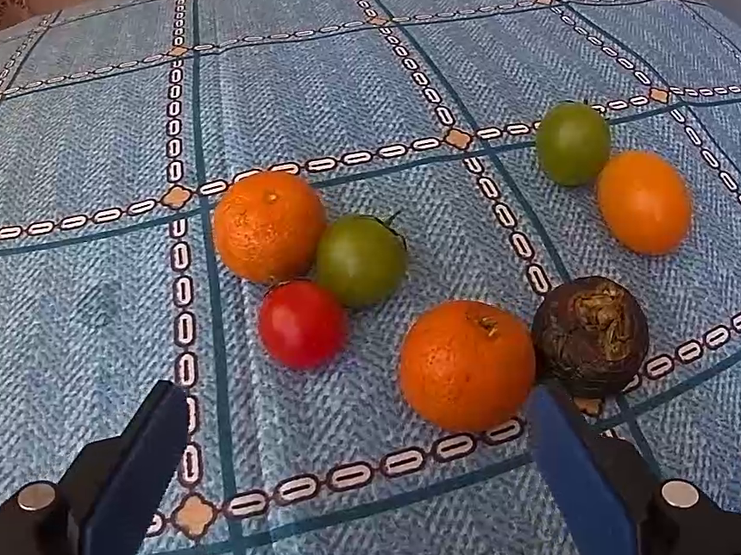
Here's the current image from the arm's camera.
in the image, relative to the dark brown wrinkled fruit at pixel column 589, row 337, is the large orange at pixel column 464, row 364 left or right?

Left.

Getting the red tomato at pixel column 302, row 322 to the large orange at pixel column 464, row 364 means moving it which way on screen, right or left?

Right.

Please state how far the dark brown wrinkled fruit at pixel column 589, row 337 has to travel left/right, up/down and forward/back, in directions relative to the camera, to get to the smooth orange fruit at pixel column 642, row 201.

Right: 0.036 metres; up: 0.044 metres; forward: 0.029 metres.

Quick check: is the red tomato at pixel column 302, row 322 too wide for fingers that open to 0.05 metres? Answer yes or no.

No.

If the robot picked up the smooth orange fruit at pixel column 642, row 201 and carried it over to the large orange at pixel column 464, row 364, would it move up or down in the image?

Down.

Seen from the wrist camera, is moving the green tomato at pixel column 361, row 260 toward the smooth orange fruit at pixel column 642, row 201 a move to the right or to the left?

Right.

